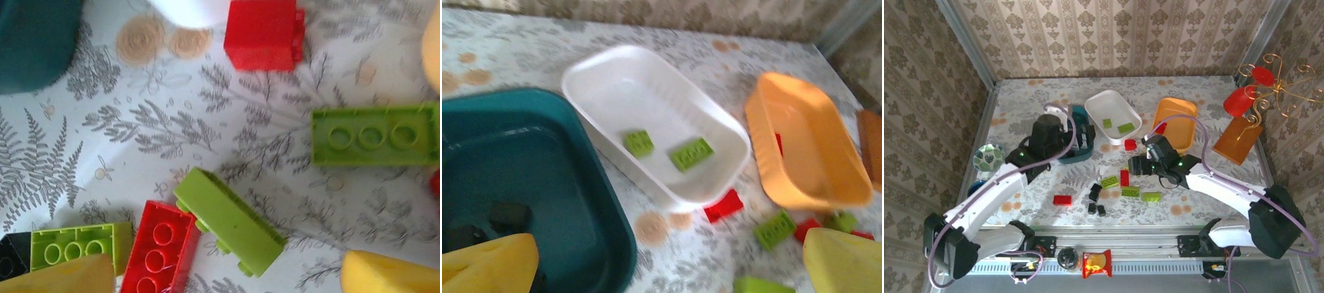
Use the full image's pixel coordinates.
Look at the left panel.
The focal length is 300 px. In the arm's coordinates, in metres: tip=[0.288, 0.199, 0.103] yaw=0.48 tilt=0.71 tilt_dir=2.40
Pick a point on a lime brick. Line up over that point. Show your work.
Lime brick: pixel (230, 221)
Where the gripper would land: (260, 249)
Gap right in the image ≈ -0.015 m
Gap up in the image ≈ 0.015 m
Image right, in the arm's axes = (cos(yaw), sin(yaw)) = (cos(0.48), sin(0.48)) = (0.887, 0.462)
Image up, in the arm's axes = (-sin(yaw), cos(yaw)) = (-0.462, 0.887)
Move = gap right · image right + gap up · image up = -0.015 · (0.887, 0.462) + 0.015 · (-0.462, 0.887) = (-0.020, 0.006) m
New position = tip + move = (0.288, 0.199) + (-0.020, 0.006) = (0.268, 0.205) m
Distance to move = √((-0.020)² + 0.006²) = 0.021 m
Lined up to begin with (within 0.02 m)? 0.021 ≥ 0.02, so no
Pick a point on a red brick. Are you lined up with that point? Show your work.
Red brick: pixel (157, 261)
Where the gripper would land: (260, 249)
Gap right in the image ≈ -0.062 m
Gap up in the image ≈ -0.008 m
Image right, in the arm's axes = (cos(yaw), sin(yaw)) = (cos(0.48), sin(0.48)) = (0.887, 0.462)
Image up, in the arm's axes = (-sin(yaw), cos(yaw)) = (-0.462, 0.887)
Move = gap right · image right + gap up · image up = -0.062 · (0.887, 0.462) + (-0.008) · (-0.462, 0.887) = (-0.051, -0.036) m
New position = tip + move = (0.288, 0.199) + (-0.051, -0.036) = (0.237, 0.163) m
Distance to move = √((-0.051)² + (-0.036)²) = 0.062 m
Lined up (within 0.02 m)? 0.062 ≥ 0.02, so no
